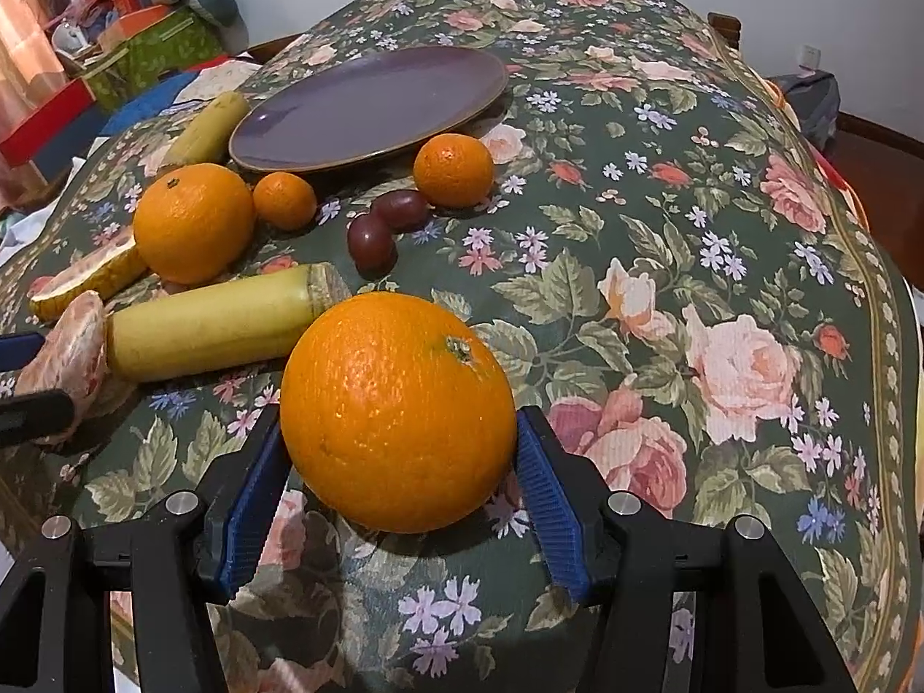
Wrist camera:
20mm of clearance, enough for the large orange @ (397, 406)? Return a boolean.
False
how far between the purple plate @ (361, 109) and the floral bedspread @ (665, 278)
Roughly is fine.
235mm
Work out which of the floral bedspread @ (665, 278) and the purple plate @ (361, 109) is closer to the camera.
The floral bedspread
